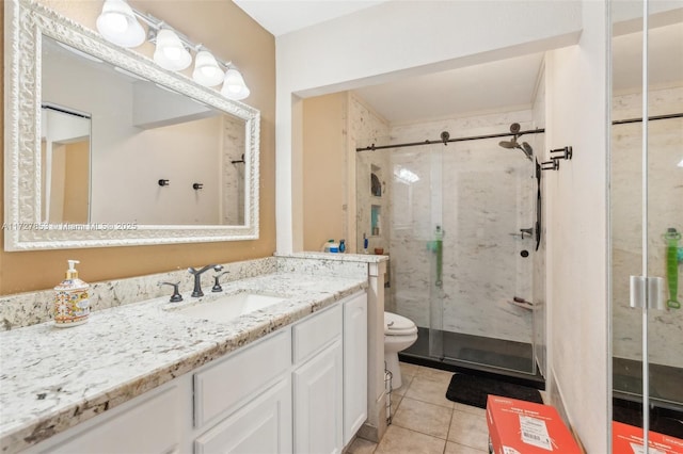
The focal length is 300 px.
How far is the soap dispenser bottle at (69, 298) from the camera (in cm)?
93.0
